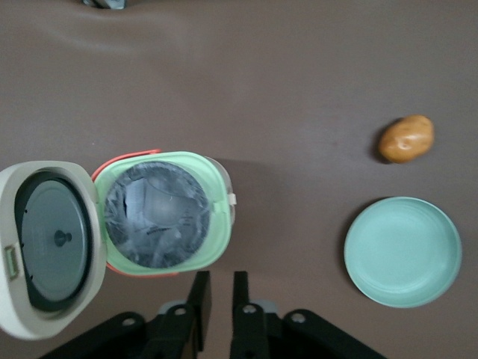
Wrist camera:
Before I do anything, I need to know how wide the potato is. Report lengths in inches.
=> roughly 2.6 inches
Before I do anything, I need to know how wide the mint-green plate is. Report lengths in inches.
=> roughly 7.9 inches
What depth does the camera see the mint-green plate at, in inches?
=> The depth is 20.5 inches.
